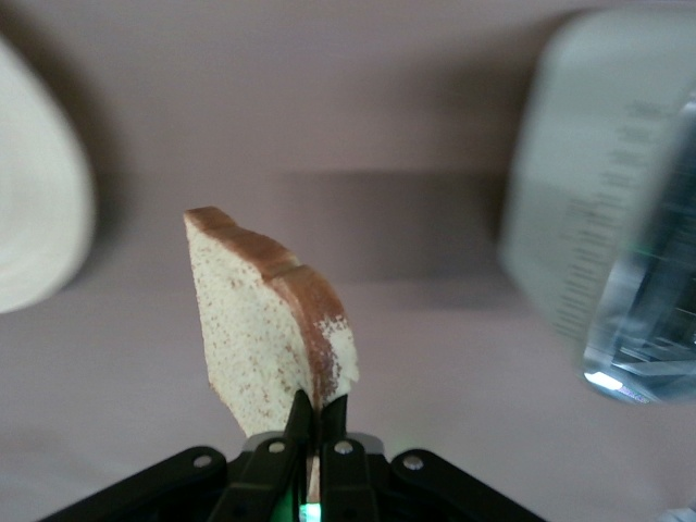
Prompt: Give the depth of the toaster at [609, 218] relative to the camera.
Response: 10.0 inches.

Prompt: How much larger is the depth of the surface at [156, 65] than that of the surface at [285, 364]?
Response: 6.8 inches.

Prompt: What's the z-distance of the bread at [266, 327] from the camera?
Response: 6.2 inches.

